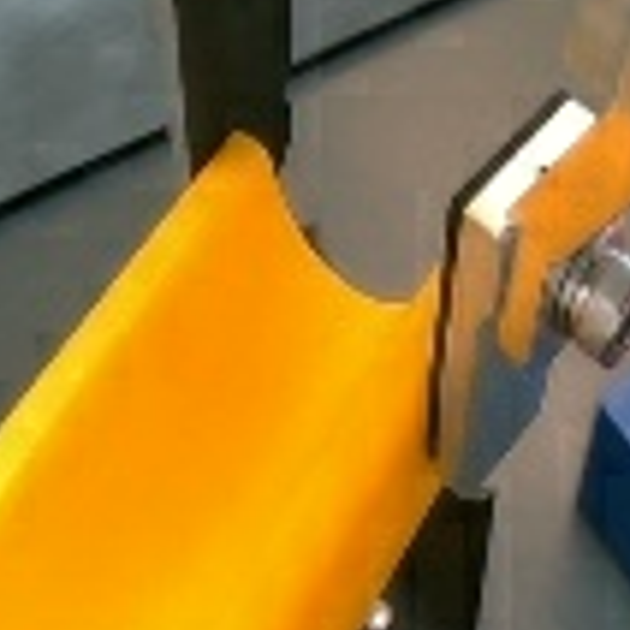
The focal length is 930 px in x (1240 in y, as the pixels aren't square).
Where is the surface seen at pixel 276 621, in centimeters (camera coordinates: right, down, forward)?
(-0.5, 3.2, 12.7)

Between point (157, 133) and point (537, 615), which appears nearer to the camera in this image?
point (537, 615)

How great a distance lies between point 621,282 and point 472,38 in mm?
472

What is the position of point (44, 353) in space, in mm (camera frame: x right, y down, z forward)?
(-130, 14, 447)

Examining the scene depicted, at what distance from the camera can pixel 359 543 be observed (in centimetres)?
14.1

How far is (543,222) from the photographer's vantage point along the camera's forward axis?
4.60 inches

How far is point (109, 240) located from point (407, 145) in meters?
0.165

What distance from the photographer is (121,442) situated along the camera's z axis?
13.9cm

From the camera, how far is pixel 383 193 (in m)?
0.500

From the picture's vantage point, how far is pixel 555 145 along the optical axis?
12.0 cm

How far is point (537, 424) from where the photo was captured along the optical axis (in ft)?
1.355

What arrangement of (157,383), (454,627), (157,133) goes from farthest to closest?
1. (157,133)
2. (454,627)
3. (157,383)

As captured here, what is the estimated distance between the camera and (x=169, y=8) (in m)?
0.150

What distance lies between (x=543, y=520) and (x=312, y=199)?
0.187 metres

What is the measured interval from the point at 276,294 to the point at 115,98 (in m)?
0.381

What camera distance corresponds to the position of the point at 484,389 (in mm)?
133

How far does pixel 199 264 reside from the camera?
0.152 m

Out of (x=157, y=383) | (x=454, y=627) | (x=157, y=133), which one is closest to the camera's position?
(x=157, y=383)

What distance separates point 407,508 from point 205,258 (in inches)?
1.78

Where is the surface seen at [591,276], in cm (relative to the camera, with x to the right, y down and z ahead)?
(3.4, -0.3, 11.7)

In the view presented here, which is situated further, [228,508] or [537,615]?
[537,615]
